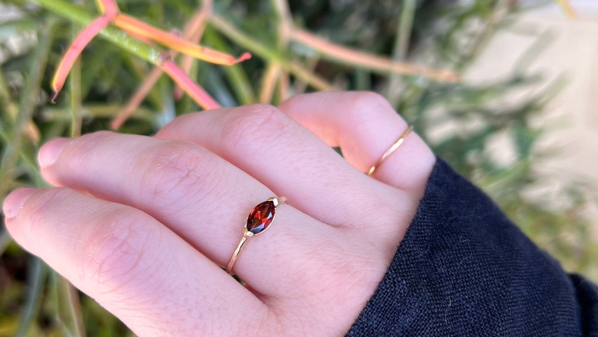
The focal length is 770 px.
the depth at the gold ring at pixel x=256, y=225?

around 16.2 centimetres

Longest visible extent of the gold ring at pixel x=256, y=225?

around 1.9 centimetres

